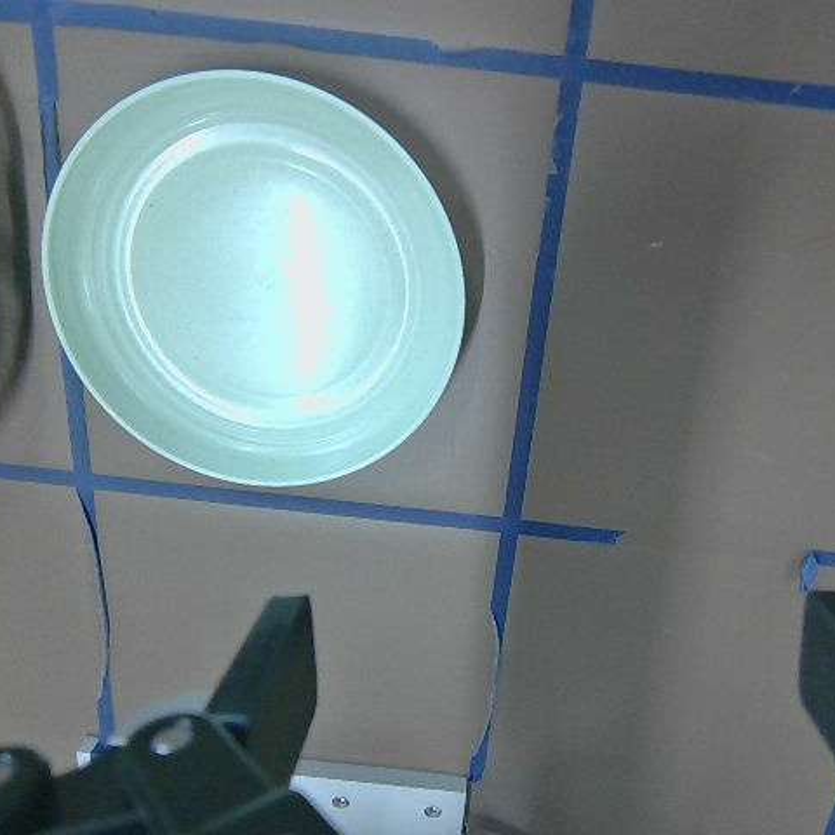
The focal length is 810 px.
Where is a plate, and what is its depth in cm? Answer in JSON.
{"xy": [253, 279], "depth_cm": 39.2}
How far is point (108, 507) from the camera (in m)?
0.453
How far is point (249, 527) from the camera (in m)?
0.456
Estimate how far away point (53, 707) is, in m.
0.512
